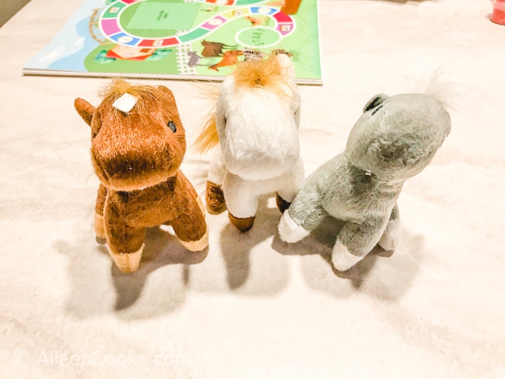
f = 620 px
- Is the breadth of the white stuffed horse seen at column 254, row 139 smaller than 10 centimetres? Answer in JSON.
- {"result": true}
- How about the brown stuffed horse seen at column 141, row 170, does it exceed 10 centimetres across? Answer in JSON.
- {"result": false}
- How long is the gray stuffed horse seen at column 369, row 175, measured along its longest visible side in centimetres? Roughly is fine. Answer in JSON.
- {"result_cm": 14}
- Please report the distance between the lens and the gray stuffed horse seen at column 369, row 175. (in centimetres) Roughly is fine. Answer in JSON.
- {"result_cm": 43}
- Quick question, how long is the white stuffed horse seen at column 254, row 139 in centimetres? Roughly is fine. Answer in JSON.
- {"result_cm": 12}
